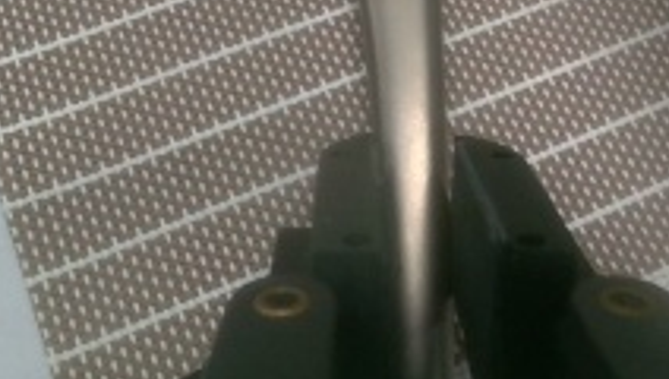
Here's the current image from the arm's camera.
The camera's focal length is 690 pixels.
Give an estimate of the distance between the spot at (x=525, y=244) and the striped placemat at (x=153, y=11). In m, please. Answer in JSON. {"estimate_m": 0.080}
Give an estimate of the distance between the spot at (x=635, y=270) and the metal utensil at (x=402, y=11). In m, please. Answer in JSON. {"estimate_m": 0.057}
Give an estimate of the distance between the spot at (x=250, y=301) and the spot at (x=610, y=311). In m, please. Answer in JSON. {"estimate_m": 0.036}
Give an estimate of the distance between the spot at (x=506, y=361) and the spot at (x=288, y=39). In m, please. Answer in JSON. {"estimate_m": 0.069}
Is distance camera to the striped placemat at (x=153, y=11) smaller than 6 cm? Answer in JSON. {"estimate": false}
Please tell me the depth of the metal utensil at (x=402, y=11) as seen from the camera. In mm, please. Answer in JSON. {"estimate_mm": 111}
